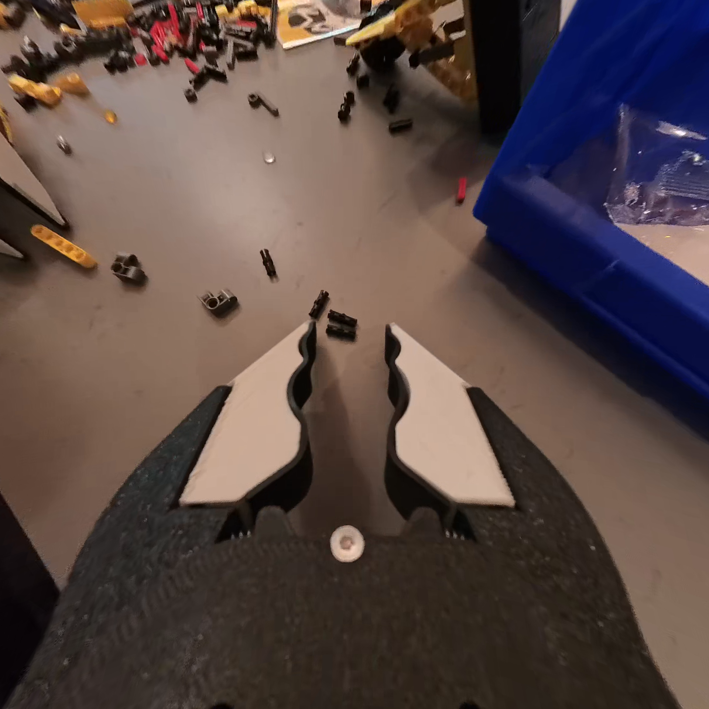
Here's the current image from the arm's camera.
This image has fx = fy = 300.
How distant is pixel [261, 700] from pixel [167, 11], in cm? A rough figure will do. 39
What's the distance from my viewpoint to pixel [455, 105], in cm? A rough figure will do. 21
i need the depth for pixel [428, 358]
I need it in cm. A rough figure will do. 11
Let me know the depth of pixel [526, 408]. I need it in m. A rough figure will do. 0.15
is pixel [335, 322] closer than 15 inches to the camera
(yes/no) yes
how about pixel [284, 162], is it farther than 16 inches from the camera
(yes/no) no
